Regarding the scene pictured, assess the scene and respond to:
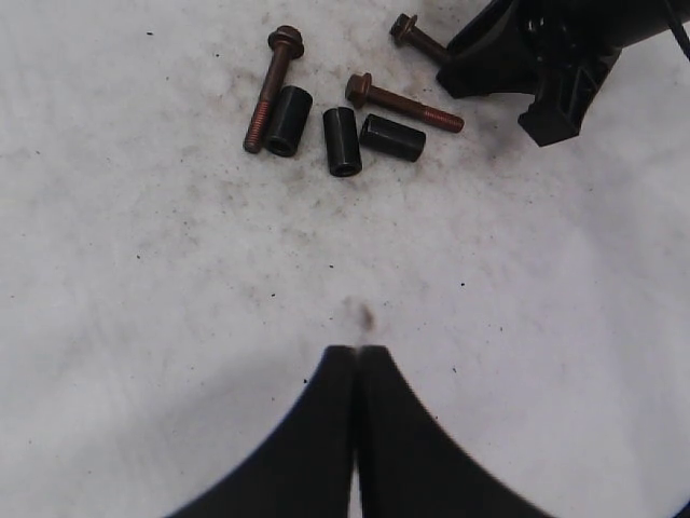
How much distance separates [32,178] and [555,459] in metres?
0.286

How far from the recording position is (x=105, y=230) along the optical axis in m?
0.241

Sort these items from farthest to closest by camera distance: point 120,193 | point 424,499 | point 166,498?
1. point 120,193
2. point 166,498
3. point 424,499

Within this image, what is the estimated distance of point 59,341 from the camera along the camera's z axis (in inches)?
8.71

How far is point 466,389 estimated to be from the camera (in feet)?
0.895

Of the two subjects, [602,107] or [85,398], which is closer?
[85,398]

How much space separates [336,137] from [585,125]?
18.8 centimetres

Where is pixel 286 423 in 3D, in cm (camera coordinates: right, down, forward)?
(-0.9, 2.9, 8.3)

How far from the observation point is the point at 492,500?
6.4 centimetres

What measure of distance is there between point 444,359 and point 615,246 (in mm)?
145

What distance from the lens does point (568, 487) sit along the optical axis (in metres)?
0.273

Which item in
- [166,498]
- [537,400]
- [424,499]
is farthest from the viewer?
[537,400]

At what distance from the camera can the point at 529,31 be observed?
263 mm

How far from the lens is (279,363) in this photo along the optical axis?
24.7 centimetres

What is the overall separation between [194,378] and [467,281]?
151 mm

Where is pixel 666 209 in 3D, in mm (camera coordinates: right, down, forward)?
(216, -17, 362)

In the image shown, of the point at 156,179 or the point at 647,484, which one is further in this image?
the point at 647,484

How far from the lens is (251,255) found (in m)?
0.259

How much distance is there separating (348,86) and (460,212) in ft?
0.315

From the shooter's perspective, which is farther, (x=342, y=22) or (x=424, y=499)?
(x=342, y=22)

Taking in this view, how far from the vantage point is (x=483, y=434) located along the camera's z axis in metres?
0.268

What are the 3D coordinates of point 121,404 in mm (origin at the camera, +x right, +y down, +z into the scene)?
(-93, 69, 221)

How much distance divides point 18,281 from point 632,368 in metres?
0.319
